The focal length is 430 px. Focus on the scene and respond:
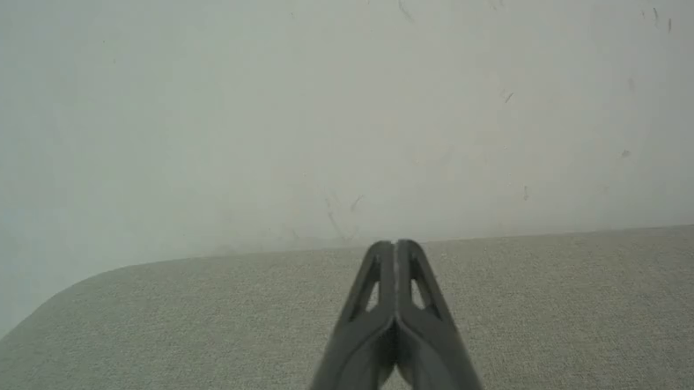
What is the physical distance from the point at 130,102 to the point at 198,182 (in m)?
0.120

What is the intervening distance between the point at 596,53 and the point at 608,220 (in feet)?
0.745

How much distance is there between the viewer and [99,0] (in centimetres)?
48.9

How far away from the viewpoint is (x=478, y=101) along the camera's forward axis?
491mm

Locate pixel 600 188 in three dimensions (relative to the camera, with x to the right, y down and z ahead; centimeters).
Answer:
(32.6, -0.8, 52.2)

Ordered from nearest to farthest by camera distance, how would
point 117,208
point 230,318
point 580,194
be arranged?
point 230,318, point 580,194, point 117,208

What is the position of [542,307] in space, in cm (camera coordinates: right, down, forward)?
(14.9, 8.7, 31.7)

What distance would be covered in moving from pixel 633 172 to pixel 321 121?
399 mm

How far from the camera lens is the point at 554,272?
1.176ft

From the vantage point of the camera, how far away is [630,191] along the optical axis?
1.702 ft

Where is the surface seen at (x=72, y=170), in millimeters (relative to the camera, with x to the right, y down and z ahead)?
(-343, -31, 587)

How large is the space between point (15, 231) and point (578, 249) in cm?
71.3

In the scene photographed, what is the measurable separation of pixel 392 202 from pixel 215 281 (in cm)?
23.2

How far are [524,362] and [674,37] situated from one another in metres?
0.412

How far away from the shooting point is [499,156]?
517 mm

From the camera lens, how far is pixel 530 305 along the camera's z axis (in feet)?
1.061

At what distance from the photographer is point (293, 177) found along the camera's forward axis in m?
0.562

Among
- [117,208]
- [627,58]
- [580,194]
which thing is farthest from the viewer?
[117,208]

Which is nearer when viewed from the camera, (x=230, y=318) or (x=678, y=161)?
(x=230, y=318)

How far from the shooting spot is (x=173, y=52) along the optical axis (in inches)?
19.90

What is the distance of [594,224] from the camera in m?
0.547

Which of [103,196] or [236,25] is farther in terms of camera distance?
[103,196]

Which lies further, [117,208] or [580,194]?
[117,208]
